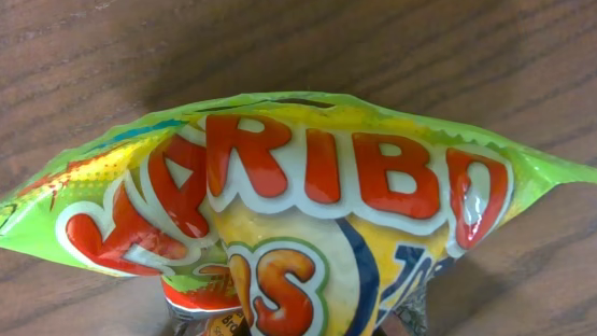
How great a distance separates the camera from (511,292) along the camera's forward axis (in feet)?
0.373

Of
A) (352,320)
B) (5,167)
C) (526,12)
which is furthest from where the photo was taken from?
(5,167)

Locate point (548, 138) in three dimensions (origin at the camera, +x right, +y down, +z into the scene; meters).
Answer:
(0.076, -0.009, 0.104)

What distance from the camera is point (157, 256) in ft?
0.257

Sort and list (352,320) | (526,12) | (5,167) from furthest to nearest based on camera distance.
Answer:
(5,167)
(526,12)
(352,320)

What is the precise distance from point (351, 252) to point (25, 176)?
11.6 centimetres

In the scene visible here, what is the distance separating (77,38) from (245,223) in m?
0.088

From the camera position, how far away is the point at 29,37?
0.109 metres

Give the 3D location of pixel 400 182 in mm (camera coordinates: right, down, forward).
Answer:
(20, 3, 67)

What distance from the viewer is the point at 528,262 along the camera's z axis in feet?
0.365

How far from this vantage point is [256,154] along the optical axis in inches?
2.63

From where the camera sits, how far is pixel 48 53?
0.361 ft

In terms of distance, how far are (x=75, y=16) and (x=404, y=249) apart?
0.116 meters

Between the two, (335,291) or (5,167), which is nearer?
(335,291)

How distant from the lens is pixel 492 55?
10.1 centimetres

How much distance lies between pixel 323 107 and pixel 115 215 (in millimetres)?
52

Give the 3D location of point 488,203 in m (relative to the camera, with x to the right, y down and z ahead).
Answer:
(0.040, 0.007, 0.072)

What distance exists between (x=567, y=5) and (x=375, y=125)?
0.073m

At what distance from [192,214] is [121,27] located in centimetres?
7.0

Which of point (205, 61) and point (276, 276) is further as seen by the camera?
point (205, 61)

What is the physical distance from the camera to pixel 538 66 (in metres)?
0.100

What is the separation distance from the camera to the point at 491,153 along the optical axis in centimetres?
7.6

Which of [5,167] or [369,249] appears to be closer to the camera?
[369,249]
